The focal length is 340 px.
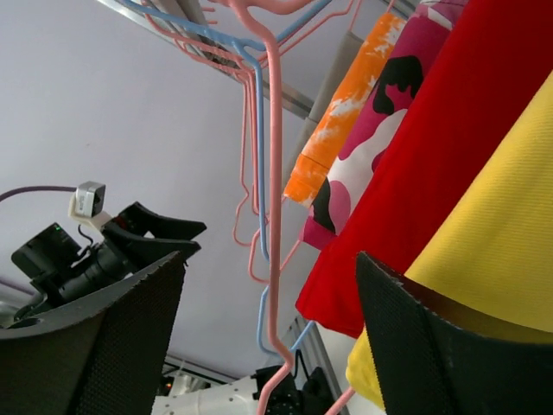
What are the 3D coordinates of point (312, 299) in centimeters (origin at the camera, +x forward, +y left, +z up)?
(25.4, -2.7, -6.7)

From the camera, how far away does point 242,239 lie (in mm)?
829

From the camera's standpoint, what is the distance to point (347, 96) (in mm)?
428

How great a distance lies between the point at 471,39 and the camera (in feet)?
0.703

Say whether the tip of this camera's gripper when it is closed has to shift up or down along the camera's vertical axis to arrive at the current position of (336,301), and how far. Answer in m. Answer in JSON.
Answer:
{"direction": "down", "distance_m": 0.044}

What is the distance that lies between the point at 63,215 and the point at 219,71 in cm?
47.5

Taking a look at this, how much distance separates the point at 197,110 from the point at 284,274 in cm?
45.4

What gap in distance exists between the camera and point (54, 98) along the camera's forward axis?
26.61 inches

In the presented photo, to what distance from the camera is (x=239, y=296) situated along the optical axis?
89.0 centimetres

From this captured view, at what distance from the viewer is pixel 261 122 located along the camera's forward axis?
0.220 metres

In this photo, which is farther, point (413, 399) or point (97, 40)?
point (97, 40)

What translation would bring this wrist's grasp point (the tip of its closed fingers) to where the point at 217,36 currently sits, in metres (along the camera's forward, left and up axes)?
(0.052, 0.032, 0.124)

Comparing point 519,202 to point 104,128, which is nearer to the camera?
point 519,202

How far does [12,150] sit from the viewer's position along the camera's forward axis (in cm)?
69.8

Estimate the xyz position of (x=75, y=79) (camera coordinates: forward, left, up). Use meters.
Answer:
(0.669, 0.401, 0.260)

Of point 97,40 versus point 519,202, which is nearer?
point 519,202

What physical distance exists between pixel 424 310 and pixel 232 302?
85.1 cm

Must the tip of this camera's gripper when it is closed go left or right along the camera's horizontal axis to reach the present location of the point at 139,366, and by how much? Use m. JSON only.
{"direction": "left", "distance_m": 0.036}

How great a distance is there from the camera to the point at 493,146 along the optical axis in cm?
22.2

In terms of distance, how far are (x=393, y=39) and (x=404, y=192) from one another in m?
0.279

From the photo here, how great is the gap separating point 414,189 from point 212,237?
648mm

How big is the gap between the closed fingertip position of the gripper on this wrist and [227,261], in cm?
71.9

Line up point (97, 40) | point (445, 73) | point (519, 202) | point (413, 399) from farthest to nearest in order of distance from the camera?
point (97, 40)
point (445, 73)
point (519, 202)
point (413, 399)

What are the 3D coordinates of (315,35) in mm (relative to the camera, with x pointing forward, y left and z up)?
(683, -80, 356)

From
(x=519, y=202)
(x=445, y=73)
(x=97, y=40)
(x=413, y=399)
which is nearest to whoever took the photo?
(x=413, y=399)

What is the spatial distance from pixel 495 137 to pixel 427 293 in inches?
6.90

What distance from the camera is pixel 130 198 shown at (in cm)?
76.2
